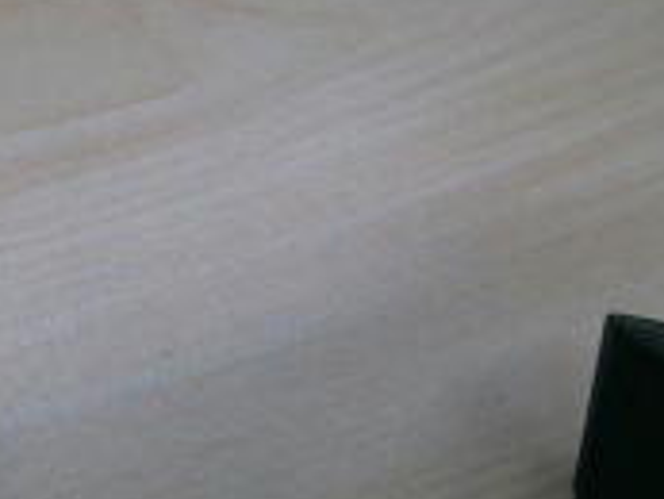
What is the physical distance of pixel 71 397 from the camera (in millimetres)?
103

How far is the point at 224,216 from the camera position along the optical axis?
0.121 meters

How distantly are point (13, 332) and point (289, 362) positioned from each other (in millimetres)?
37

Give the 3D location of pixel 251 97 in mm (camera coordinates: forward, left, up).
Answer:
(133, 13, 24)

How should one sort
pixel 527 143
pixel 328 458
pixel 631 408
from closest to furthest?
pixel 631 408
pixel 328 458
pixel 527 143

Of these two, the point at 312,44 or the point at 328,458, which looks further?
the point at 312,44

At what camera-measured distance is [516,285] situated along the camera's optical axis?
0.123 metres

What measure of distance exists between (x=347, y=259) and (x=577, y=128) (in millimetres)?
45

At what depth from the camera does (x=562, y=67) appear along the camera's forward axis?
0.147 m

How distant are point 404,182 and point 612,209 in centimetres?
3.0

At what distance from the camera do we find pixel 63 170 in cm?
12.0

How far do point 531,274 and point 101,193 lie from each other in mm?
62

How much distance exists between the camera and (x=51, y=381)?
0.338 ft

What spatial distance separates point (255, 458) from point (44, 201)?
1.90 inches

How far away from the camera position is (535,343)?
119mm

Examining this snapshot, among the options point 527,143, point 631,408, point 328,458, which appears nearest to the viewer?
point 631,408

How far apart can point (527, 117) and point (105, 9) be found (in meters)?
0.070

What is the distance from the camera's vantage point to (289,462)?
0.104m

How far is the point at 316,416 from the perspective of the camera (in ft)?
0.353

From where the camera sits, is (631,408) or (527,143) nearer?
(631,408)

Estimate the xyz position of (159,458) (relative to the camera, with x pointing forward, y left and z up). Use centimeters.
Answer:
(10.1, 2.1, -2.6)

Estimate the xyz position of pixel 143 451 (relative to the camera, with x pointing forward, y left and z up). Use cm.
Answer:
(10.1, 2.3, -2.5)

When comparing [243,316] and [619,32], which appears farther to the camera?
[619,32]
